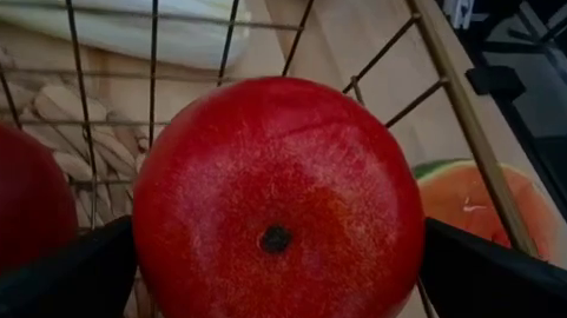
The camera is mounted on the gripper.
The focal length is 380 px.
range to the point at (508, 158) = 33.1 cm
greater camera distance (the point at (417, 90), the point at (396, 236)) = The point at (417, 90)
the point at (459, 140) depth value = 32.2 cm
